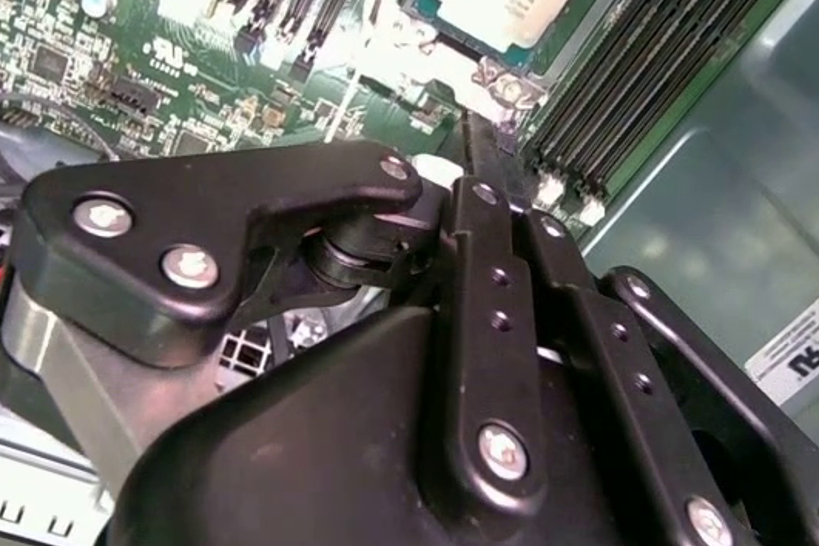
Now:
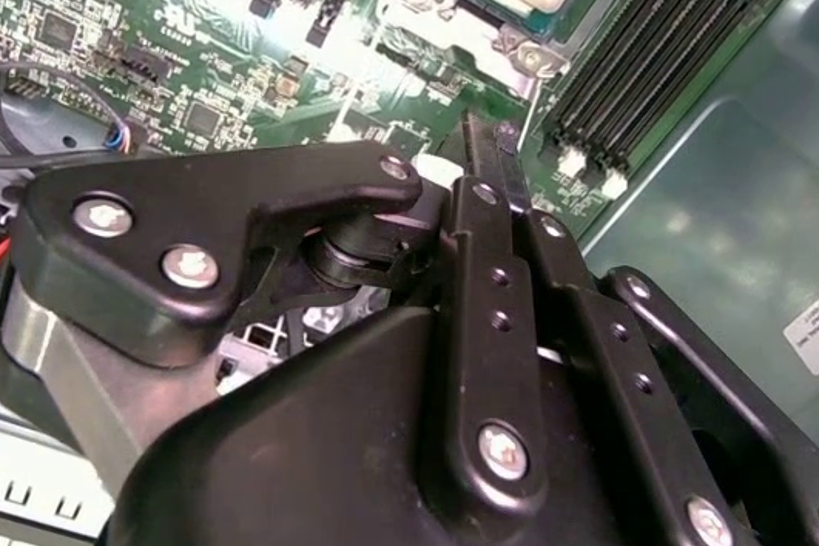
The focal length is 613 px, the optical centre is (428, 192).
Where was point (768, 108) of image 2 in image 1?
[739, 141]
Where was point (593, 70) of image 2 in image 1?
[570, 100]
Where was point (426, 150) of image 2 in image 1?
hidden
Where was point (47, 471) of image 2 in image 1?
[39, 491]
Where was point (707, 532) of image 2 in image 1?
on the gripper
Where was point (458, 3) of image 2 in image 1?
[438, 38]
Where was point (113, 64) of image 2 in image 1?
[103, 95]
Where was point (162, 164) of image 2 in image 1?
on the gripper
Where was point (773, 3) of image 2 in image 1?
[745, 37]
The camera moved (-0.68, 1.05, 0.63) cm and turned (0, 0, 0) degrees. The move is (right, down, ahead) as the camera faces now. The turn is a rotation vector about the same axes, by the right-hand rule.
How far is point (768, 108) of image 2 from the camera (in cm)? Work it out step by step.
Match in image 1: (739, 141)
Lens distortion: small
Corrected for the turn = (739, 141) rotated by (0, 0, 0) degrees = (739, 141)
Disparity in y = 141 − 108 = 33 px
Pixels from centre = 141 − 192 = -51 px
Depth = (focal length × move down − pixels from centre × move ahead) ÷ disparity = (613 × 1.05 − (-51) × 0.63) ÷ 33 = (643.65 − (-32.13)) ÷ 33 = 675.78 ÷ 33 = 20.5 cm
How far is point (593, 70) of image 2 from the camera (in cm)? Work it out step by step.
Match in image 1: (570, 100)
Lens distortion: small
Corrected for the turn = (570, 100) rotated by (0, 0, 0) degrees = (570, 100)
Disparity in y = 100 − 70 = 30 px
Pixels from centre = 100 − 192 = -92 px
Depth = (focal length × move down − pixels from centre × move ahead) ÷ disparity = (613 × 1.05 − (-92) × 0.63) ÷ 30 = (643.65 − (-57.96)) ÷ 30 = 701.61 ÷ 30 = 23.4 cm
